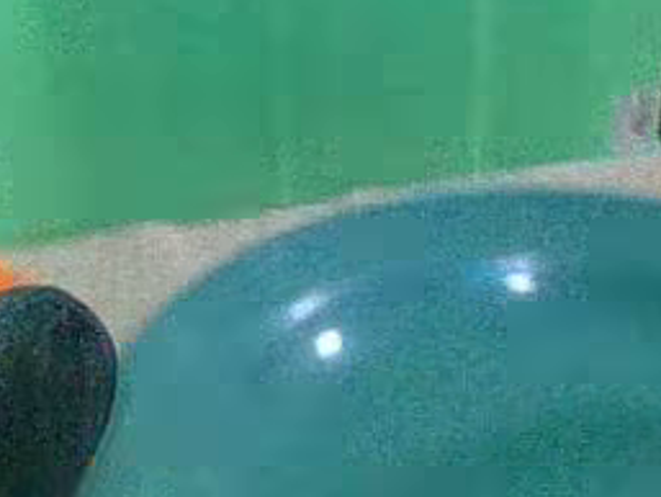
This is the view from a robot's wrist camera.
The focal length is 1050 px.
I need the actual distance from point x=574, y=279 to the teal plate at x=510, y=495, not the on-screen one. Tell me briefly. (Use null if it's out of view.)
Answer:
distance from point x=574, y=279 to the teal plate at x=510, y=495 is roughly 8.6 cm
